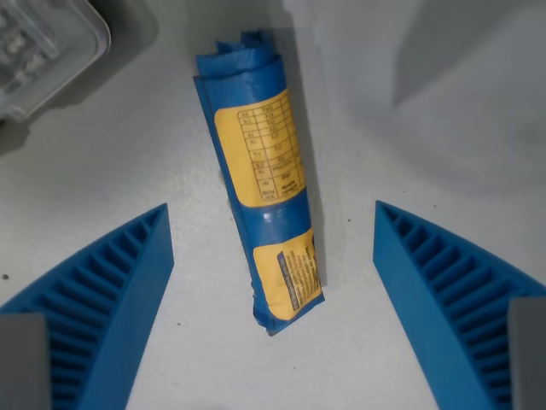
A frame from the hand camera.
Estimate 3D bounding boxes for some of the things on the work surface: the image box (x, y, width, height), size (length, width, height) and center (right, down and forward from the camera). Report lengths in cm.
- blue folded wrapper: [195, 32, 129, 301], [14.7, 3.8, 2.9], [-0.3, -0.6, 25.3] cm

